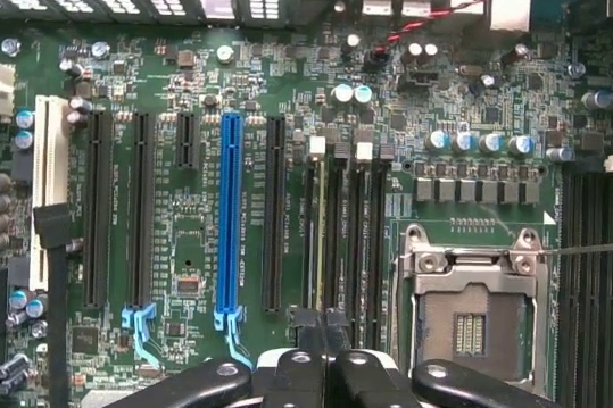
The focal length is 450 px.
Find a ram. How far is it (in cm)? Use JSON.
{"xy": [321, 236], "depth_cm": 21.0}
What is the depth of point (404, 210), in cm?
21.3
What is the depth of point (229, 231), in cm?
20.3
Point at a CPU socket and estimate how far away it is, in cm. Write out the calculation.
Position in the image: (473, 321)
Edges: (412, 306), (547, 311)
Apparent size = sqrt((547 - 412)^2 + (311 - 306)^2) = 135 px
Physical size: about 6.7 cm
Distance = focal length * physical size / apparent size = 450 * 6.7 / 135 = 22.3 cm
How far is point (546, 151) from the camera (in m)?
0.22
